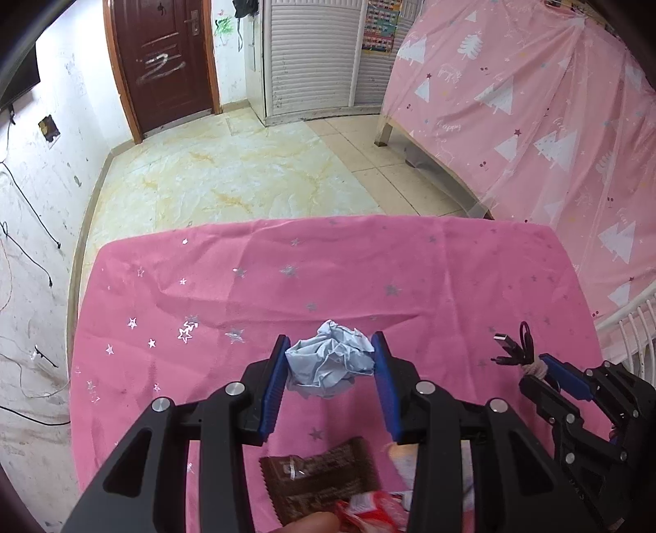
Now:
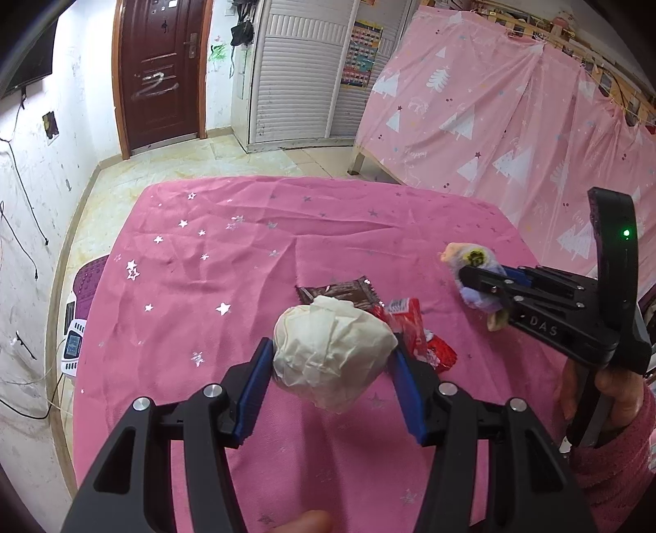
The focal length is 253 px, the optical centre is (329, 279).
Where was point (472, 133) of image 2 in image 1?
[511, 107]
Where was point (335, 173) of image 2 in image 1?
[361, 144]
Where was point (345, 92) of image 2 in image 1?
[367, 58]
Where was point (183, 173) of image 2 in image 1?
[198, 153]
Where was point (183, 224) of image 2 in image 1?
[131, 324]
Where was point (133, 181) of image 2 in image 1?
[146, 167]
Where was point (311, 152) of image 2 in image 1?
[334, 122]
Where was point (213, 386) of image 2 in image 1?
on the gripper
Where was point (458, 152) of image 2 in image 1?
[496, 127]
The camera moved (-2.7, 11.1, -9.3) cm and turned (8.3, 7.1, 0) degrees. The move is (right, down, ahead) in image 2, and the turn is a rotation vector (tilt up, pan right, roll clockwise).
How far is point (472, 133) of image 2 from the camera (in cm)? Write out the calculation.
Match in image 1: (511, 107)
Lens distortion: too large to triangulate
Estimated depth ≈ 103.7 cm
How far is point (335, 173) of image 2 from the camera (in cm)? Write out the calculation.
Match in image 1: (361, 144)
Lens distortion: too large to triangulate
Estimated depth ≈ 187.0 cm
